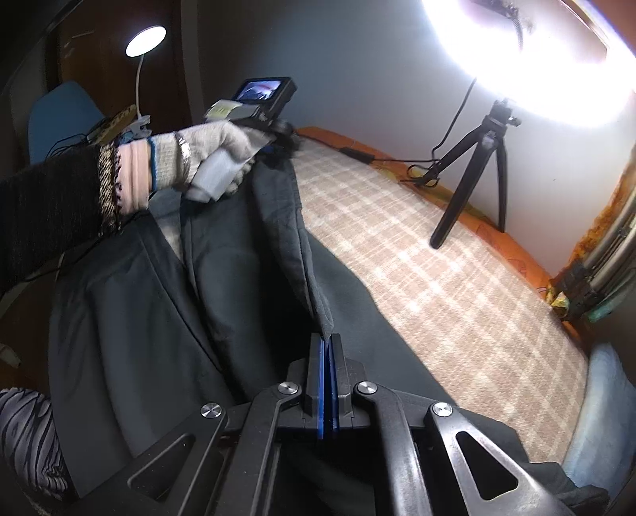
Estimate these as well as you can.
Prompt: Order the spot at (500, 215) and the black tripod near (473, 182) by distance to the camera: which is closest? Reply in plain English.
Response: Going with the black tripod near (473, 182).

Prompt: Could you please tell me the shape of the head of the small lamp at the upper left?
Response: Round, like a disc

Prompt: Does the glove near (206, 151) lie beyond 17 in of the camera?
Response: nope

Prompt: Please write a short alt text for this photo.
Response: A gloved hand and a black gripper hold dark fabric over a plaid-covered surface in a brightly lit room.

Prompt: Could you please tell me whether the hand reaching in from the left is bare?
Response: No, the hand is wearing a light-coloured glove.

